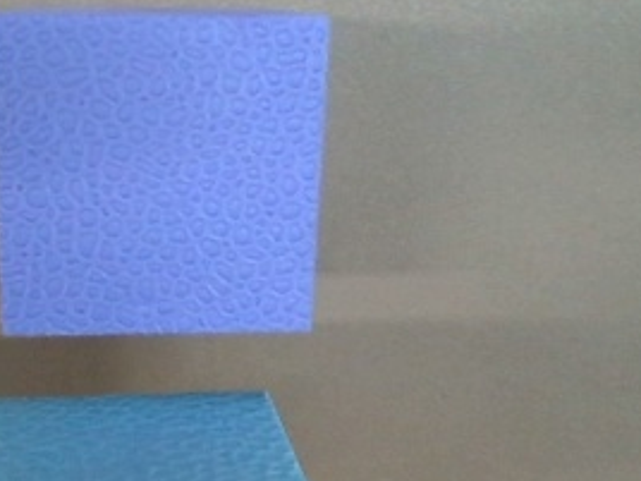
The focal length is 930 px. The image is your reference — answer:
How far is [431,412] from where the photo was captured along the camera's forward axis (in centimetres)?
25.6

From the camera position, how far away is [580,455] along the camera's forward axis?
269 mm

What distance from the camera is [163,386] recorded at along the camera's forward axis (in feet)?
0.784

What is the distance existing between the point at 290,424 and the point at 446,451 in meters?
0.045

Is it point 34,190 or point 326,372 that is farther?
point 326,372

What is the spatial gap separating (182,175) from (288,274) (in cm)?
2.6

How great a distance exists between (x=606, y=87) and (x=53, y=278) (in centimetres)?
14.7

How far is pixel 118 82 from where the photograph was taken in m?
0.154

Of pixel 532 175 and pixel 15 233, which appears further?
pixel 532 175

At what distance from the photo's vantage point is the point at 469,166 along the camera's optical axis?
0.239m

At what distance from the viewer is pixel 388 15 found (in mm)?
225

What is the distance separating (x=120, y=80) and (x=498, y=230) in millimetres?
123

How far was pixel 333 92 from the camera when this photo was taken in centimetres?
22.7

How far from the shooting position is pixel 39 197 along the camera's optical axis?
0.156m

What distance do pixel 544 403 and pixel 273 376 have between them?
7.6 centimetres

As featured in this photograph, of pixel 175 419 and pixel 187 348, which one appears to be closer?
pixel 175 419

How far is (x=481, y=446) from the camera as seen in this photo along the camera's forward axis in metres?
0.262

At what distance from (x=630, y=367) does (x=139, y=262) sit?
0.515ft

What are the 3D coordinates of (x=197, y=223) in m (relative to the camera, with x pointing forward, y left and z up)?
(0.162, 0.022, 0.003)

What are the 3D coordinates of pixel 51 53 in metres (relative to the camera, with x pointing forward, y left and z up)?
(0.151, 0.045, 0.031)

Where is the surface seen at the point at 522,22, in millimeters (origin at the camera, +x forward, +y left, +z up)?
(232, -47, 51)
